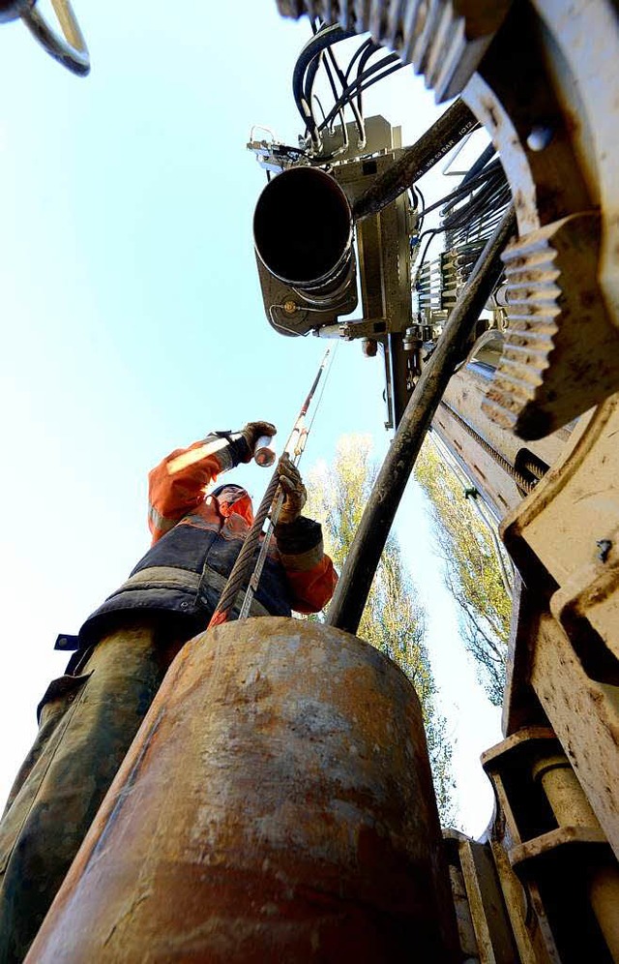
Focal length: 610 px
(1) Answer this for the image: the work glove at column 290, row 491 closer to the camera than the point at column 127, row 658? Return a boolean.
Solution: false
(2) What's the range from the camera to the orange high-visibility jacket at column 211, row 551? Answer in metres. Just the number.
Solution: 1.60
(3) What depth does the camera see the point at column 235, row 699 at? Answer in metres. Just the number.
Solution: 0.65
